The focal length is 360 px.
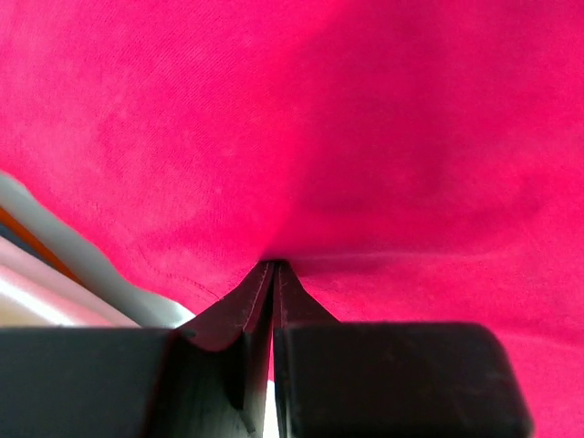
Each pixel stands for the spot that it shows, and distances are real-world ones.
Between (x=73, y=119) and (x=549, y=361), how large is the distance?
0.204 meters

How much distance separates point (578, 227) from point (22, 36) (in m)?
0.189

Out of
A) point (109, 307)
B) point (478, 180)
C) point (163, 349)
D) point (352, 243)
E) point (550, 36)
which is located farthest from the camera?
point (109, 307)

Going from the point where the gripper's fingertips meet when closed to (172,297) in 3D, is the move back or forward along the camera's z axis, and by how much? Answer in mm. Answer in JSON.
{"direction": "forward", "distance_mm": 21}

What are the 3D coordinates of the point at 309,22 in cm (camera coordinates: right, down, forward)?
(0.6, -5.5, 9.6)

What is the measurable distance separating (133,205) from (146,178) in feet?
0.052

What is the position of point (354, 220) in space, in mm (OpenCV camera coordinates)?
(23, -2, 123)

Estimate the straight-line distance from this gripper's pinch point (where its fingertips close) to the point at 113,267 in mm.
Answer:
87

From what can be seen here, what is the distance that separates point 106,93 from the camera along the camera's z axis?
12.3cm

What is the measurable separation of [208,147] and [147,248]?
0.196ft

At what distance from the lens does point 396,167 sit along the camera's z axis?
112 millimetres

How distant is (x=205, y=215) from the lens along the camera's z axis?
136 millimetres

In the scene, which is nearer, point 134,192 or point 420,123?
point 420,123

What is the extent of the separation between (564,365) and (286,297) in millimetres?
119

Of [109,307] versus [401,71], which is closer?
[401,71]

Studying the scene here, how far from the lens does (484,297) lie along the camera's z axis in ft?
0.427

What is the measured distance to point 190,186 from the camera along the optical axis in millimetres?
132

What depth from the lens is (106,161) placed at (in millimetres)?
137

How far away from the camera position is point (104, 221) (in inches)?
6.05

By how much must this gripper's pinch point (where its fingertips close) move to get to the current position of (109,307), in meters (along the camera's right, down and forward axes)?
(-0.078, 0.022, 0.017)

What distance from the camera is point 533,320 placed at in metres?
0.129

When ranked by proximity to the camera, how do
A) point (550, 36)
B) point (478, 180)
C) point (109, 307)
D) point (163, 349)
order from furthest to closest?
1. point (109, 307)
2. point (478, 180)
3. point (550, 36)
4. point (163, 349)

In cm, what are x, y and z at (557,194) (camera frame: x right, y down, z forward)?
(8.1, -0.9, 10.6)

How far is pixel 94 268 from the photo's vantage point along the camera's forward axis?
7.08 inches

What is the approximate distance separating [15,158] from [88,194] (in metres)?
0.034

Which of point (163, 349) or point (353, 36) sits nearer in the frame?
point (163, 349)

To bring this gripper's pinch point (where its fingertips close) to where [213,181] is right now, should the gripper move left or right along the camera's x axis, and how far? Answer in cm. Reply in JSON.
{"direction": "left", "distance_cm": 2.1}
